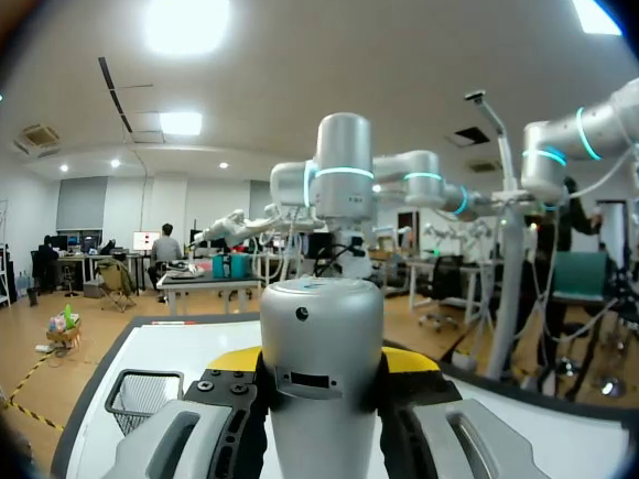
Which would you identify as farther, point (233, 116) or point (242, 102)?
point (233, 116)

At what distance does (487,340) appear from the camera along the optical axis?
6.048ft

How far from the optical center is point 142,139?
2.703m

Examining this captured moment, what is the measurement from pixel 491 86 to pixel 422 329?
285.6 centimetres

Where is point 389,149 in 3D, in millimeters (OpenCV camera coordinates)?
(1158, -1527, 3591)

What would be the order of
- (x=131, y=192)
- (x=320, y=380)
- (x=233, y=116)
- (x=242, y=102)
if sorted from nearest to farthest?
(x=320, y=380)
(x=242, y=102)
(x=233, y=116)
(x=131, y=192)

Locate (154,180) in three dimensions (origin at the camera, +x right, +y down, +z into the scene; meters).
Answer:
(-3.566, -1.322, 4.023)

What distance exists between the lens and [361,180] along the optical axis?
36.2 cm

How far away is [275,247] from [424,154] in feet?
14.346

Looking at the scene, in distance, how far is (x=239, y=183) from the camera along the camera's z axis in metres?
4.946

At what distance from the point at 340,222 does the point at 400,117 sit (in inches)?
112.22

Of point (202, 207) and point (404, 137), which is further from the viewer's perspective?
point (202, 207)

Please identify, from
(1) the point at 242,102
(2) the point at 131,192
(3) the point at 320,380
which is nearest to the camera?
(3) the point at 320,380

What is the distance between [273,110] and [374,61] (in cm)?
142.4

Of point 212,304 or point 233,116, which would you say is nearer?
point 233,116

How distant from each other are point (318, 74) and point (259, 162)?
8.591ft

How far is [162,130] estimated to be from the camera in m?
2.564

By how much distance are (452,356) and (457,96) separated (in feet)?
8.176

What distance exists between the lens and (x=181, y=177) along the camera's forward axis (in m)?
4.304

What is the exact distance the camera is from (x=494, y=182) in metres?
3.849

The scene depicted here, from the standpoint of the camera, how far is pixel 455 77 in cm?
157.0

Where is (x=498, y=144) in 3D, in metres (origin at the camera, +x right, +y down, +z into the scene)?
(2.725, -1.505, 2.590)

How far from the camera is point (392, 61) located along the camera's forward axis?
1573 millimetres
